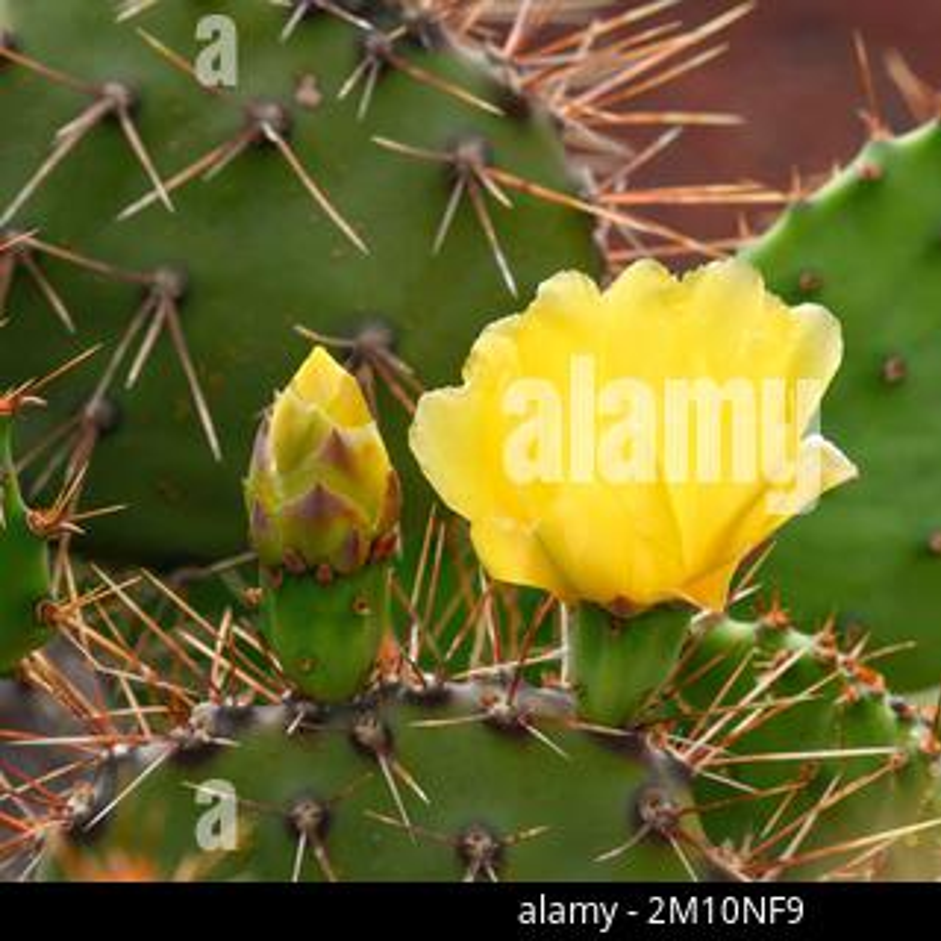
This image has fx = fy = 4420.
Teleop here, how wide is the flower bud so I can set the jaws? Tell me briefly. Just about 1.0 in.
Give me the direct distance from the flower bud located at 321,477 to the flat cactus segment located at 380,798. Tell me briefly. ~2.3 in
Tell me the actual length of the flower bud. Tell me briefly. Around 1.4 in long.
